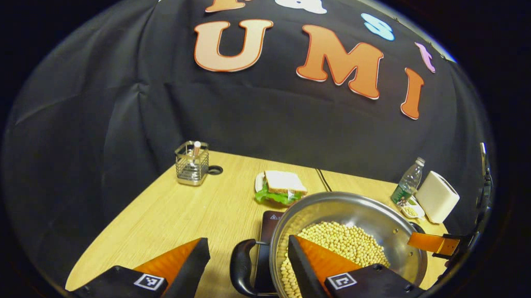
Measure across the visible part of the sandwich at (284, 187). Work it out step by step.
Actual size ~ 14.3 cm
Endpoints: (254, 185), (307, 190)
Size in pixels = sqrt((307 - 254)**2 + (190 - 185)**2) = 53 px
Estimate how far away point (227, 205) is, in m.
0.372
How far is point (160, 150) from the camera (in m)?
0.725
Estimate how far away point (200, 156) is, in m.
0.401
